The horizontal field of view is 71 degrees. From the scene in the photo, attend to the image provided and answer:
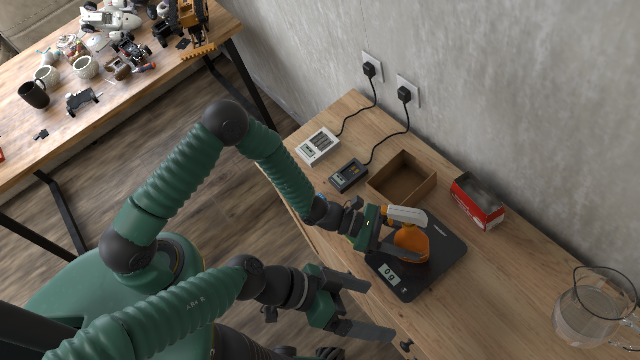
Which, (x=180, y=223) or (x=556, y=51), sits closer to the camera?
(x=556, y=51)

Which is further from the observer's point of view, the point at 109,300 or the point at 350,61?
the point at 350,61

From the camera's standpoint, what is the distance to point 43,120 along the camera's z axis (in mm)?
1913

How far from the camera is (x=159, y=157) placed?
269.3 centimetres

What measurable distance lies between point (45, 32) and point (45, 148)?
1.30m

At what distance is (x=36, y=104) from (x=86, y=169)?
93.0cm

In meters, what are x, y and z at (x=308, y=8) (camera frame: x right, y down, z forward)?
(-0.037, -0.555, 1.464)

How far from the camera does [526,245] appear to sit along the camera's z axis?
1.11 m

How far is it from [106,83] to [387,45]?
1.33 metres

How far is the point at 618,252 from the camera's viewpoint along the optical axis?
3.149 feet

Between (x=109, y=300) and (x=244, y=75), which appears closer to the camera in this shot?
(x=109, y=300)

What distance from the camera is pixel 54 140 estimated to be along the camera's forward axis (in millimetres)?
1827

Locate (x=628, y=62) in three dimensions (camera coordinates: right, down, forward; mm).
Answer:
(447, -170, 655)

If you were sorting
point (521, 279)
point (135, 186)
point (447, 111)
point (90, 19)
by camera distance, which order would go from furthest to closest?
1. point (135, 186)
2. point (90, 19)
3. point (447, 111)
4. point (521, 279)

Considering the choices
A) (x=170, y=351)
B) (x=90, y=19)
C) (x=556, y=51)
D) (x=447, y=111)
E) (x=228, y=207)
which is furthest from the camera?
(x=228, y=207)

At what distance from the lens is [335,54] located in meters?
1.53

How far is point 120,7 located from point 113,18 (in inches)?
2.47

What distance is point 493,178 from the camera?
1192 millimetres

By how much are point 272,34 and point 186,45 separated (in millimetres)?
375

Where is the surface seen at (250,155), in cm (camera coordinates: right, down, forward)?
(-14.2, -5.0, 92.5)

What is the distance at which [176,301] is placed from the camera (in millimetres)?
584

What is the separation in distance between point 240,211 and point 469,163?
54.84 inches

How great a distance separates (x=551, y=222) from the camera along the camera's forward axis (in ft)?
3.61
